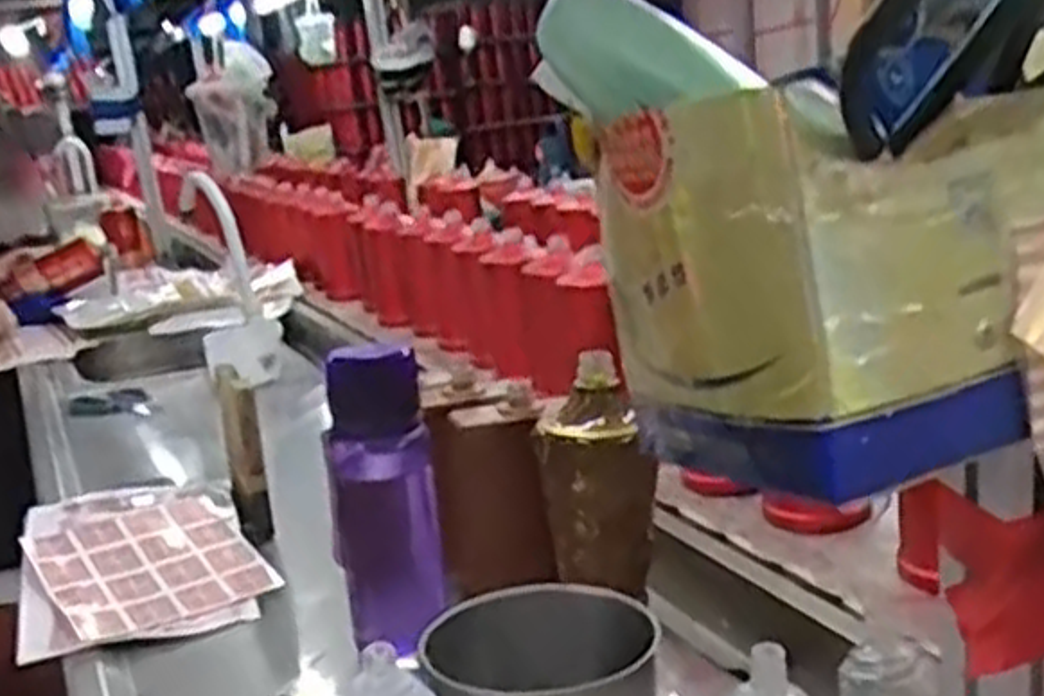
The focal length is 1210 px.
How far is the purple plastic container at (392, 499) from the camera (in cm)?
86.5
